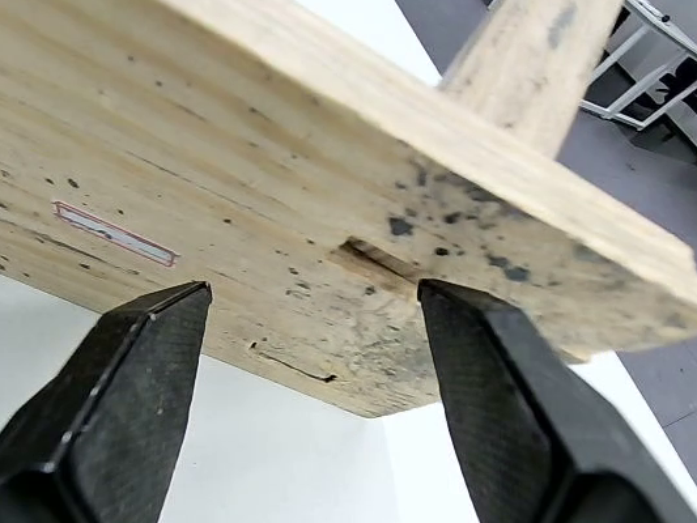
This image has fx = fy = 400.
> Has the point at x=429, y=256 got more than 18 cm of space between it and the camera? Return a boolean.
False
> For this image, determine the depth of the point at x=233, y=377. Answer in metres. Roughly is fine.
About 0.18 m from the camera.
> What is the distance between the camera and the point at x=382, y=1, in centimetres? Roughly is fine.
About 53 cm from the camera.
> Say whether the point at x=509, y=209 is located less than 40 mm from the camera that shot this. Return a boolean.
False
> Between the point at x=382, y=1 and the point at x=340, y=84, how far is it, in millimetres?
Somewhere around 557 mm.
